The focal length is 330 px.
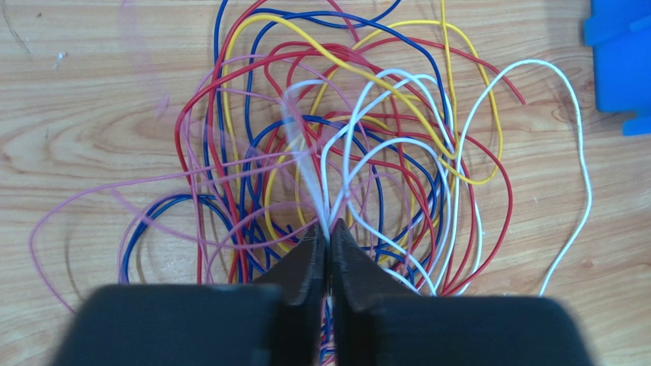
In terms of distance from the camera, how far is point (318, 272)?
0.283 ft

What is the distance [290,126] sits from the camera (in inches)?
6.27

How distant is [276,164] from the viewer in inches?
6.25

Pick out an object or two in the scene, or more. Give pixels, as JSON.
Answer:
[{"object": "white cable", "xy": [321, 206]}]

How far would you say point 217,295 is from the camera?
3.2 cm

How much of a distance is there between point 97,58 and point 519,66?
220mm

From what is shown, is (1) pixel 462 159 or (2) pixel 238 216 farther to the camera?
(1) pixel 462 159

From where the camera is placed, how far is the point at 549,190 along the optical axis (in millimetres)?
200

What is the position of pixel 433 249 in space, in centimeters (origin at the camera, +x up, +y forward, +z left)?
(-3.4, 17.7, -5.6)

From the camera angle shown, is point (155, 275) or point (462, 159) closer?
point (155, 275)

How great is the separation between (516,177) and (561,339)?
0.188 meters

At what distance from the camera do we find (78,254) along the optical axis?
14.1cm

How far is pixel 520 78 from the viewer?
0.195 m

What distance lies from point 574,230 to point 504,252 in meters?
0.053

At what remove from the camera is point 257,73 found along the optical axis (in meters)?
0.158

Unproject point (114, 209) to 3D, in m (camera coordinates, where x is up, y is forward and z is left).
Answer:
(-0.010, 0.144, 0.095)

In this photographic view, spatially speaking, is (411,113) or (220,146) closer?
(220,146)

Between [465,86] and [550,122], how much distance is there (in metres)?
0.063
